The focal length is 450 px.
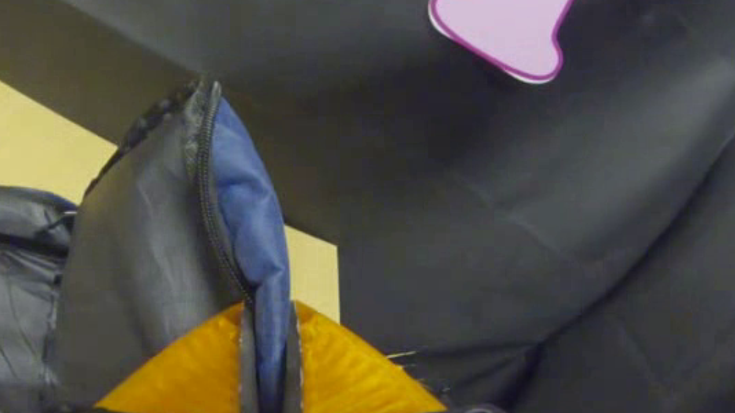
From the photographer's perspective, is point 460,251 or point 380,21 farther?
point 460,251

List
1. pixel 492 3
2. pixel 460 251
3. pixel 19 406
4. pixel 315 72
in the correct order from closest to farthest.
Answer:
pixel 19 406, pixel 492 3, pixel 315 72, pixel 460 251

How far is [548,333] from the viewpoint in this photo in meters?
0.71

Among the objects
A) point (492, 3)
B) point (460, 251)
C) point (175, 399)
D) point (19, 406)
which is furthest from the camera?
point (460, 251)

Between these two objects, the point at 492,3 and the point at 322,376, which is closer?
the point at 322,376

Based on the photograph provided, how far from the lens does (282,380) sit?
4.30 inches

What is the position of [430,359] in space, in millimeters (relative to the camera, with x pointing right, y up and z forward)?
(124, -312, 771)

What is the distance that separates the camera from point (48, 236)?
1.151 ft

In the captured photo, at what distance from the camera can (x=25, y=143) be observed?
17.91 inches

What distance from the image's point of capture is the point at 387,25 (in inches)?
17.75

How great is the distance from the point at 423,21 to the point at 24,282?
0.50 metres

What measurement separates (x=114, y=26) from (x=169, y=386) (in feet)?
1.71

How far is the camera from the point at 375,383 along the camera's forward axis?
0.340 ft

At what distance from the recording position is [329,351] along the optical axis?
4.72 inches

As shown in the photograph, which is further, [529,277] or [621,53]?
[529,277]

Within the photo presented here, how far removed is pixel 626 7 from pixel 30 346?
0.73 metres

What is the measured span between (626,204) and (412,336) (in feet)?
1.35

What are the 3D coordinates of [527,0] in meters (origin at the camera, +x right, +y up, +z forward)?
(0.188, 0.241, 0.428)

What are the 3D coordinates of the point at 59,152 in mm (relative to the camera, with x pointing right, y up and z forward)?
(-396, 71, 488)

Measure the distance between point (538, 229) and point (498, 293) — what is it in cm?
13.7

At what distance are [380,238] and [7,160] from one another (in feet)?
1.68

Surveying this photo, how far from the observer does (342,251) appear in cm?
66.7

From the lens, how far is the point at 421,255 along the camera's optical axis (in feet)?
2.13
